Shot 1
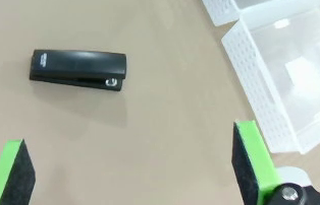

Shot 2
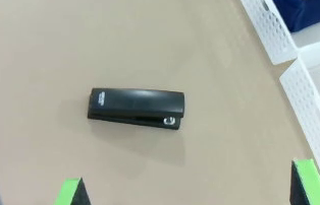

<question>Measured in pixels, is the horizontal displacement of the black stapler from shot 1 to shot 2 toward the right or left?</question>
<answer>right</answer>
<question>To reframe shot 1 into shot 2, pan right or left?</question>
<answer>left</answer>
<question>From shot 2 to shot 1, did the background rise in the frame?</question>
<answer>yes</answer>
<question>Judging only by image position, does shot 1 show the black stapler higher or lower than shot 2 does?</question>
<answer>higher</answer>
